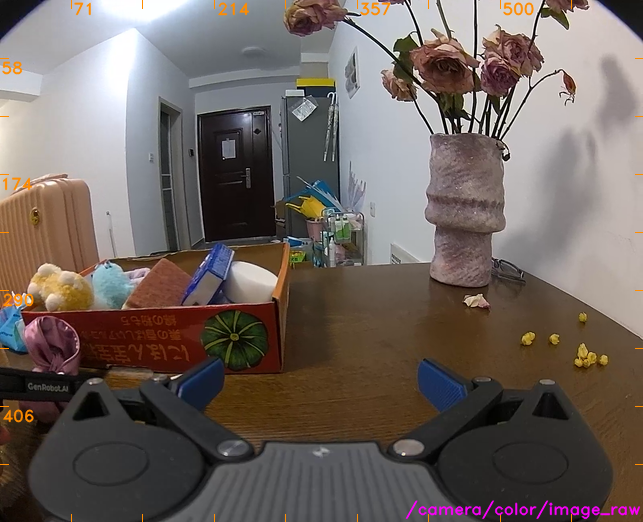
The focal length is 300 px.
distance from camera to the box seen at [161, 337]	235 mm
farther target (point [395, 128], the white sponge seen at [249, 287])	point [395, 128]
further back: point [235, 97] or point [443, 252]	point [235, 97]
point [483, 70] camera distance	261 mm
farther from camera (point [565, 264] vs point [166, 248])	point [166, 248]
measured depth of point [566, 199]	384 mm
